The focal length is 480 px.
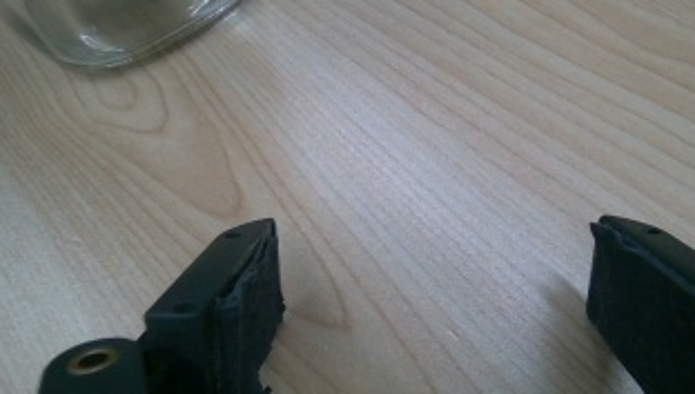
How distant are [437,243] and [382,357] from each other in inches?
1.18

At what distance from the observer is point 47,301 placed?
0.115m

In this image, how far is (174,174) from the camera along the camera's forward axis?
5.19 inches

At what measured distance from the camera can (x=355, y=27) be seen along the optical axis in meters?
0.156

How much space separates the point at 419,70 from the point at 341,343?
84 mm

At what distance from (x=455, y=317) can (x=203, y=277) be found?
0.058 metres

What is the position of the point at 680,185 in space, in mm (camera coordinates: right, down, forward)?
(85, -3, 116)

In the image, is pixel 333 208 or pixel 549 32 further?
pixel 549 32

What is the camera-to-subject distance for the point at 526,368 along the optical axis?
0.097 m

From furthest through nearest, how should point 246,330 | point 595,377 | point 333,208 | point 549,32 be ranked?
point 549,32, point 333,208, point 595,377, point 246,330

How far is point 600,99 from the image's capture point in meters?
0.133

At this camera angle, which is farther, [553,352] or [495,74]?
[495,74]

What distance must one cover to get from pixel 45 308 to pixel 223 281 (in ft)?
0.223

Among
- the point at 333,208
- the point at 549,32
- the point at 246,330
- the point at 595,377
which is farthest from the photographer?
the point at 549,32

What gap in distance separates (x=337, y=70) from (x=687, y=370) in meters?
0.116

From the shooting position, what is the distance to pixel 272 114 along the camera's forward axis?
140 mm

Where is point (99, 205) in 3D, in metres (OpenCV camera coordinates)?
(-0.062, 0.002, 0.128)

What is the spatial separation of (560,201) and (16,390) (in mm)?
129

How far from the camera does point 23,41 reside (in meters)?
0.162

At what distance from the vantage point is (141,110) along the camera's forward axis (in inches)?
5.69

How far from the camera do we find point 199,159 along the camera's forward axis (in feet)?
0.439

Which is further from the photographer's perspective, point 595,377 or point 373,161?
point 373,161

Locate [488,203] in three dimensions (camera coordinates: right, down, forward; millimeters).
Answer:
(36, 2, 119)
